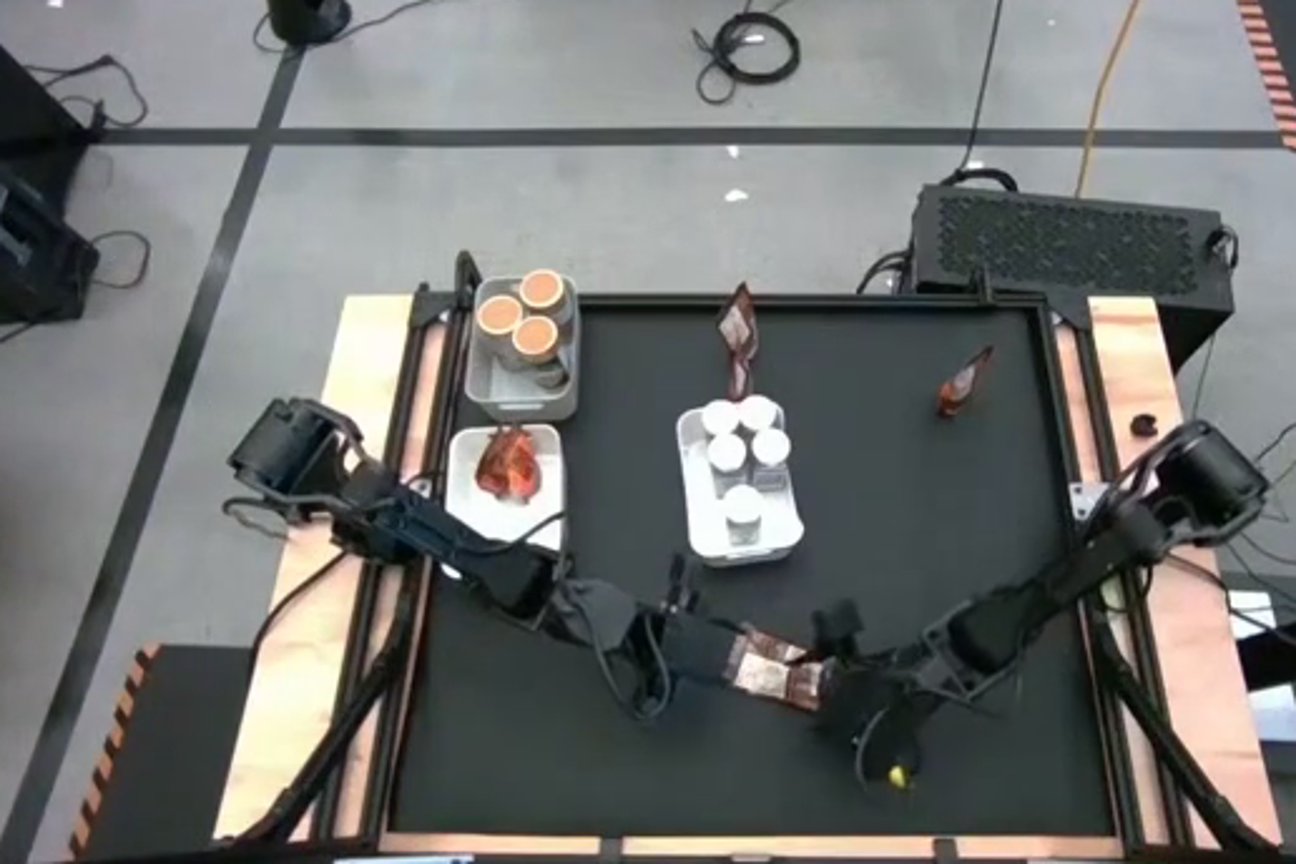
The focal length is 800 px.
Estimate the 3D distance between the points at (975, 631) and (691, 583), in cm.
28.4
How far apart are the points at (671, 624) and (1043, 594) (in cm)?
34.5
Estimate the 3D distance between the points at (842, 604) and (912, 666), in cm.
14.1
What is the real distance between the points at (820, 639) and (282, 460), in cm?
55.2
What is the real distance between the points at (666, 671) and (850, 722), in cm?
19.1
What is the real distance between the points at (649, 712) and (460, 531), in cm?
26.6
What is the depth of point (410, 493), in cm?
70.2
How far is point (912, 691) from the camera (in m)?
0.727
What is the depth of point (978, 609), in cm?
75.9
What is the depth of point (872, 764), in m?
0.836
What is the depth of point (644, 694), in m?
0.819
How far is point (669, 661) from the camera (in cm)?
77.1
